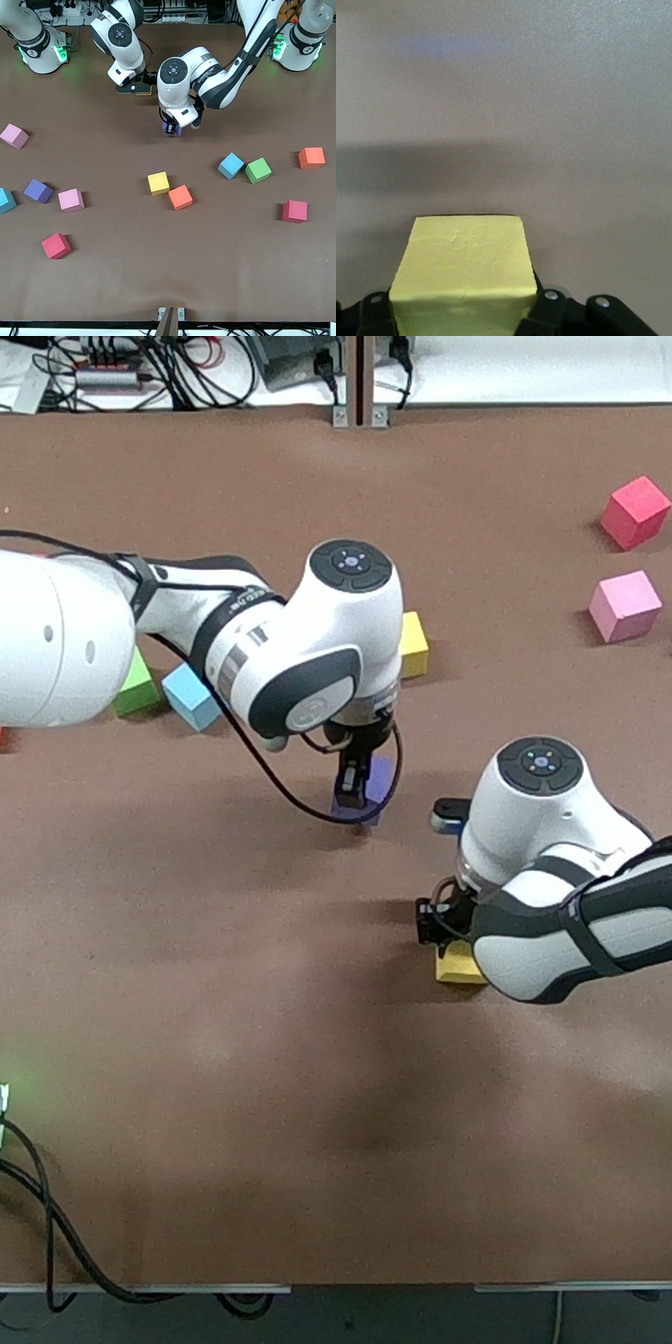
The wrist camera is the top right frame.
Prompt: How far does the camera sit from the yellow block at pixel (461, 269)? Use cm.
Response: 11.6 cm.

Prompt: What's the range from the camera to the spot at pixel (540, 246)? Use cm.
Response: 17.9 cm.

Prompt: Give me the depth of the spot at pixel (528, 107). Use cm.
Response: 15.2 cm.

